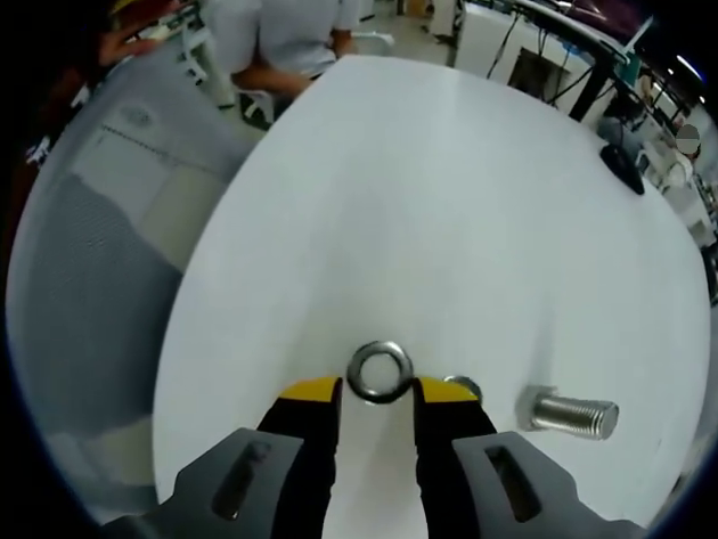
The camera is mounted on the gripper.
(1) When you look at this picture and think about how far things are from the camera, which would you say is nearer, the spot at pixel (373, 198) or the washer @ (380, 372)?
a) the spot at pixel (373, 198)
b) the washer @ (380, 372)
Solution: b
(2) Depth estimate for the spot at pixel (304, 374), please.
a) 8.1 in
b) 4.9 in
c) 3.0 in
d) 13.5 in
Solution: b
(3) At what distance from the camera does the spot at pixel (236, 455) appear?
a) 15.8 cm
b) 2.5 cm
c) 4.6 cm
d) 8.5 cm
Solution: c
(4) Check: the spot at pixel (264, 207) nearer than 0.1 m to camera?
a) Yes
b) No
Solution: b
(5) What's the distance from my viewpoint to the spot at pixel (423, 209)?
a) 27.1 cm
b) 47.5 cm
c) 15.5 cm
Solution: c
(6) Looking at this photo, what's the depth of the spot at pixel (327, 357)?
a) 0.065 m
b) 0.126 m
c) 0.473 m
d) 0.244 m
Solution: b
